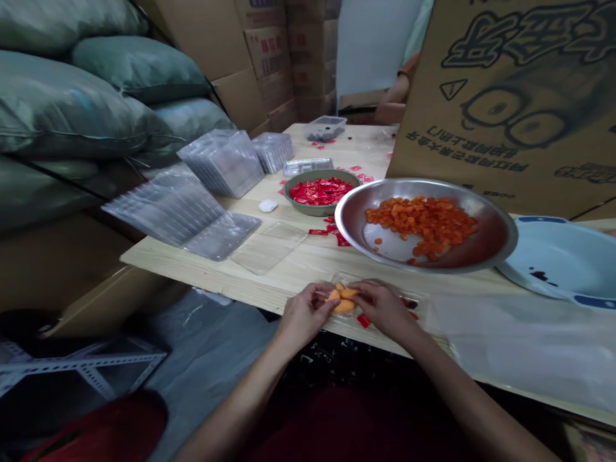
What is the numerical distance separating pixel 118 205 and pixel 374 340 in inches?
27.51

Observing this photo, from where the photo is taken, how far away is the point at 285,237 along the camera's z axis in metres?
0.580

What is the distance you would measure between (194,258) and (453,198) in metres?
0.716

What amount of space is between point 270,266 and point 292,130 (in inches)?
40.20

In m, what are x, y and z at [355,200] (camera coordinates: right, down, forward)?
(0.119, -0.101, 0.505)

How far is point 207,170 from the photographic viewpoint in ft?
2.058

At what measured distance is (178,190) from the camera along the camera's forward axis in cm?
52.0

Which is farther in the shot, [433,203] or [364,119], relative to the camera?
[364,119]

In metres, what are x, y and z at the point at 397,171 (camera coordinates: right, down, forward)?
(0.255, -0.224, 0.571)

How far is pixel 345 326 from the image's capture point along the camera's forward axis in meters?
0.390

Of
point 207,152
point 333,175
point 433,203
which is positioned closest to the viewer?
point 433,203

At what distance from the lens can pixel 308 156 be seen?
91.4 cm

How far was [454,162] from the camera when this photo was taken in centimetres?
48.2

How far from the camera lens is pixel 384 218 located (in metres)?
0.563

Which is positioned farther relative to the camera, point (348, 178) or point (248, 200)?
point (248, 200)

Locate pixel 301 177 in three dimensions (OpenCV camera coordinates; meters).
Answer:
(-0.020, -0.236, 0.686)

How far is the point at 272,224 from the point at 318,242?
0.166 metres

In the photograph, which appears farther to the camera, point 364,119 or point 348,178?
point 364,119

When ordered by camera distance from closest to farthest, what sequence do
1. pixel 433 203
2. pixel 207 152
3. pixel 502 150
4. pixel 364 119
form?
pixel 502 150, pixel 433 203, pixel 207 152, pixel 364 119

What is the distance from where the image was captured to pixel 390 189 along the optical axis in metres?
0.504

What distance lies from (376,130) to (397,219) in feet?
2.555

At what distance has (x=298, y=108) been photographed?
166.3 centimetres

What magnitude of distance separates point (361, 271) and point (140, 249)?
633mm
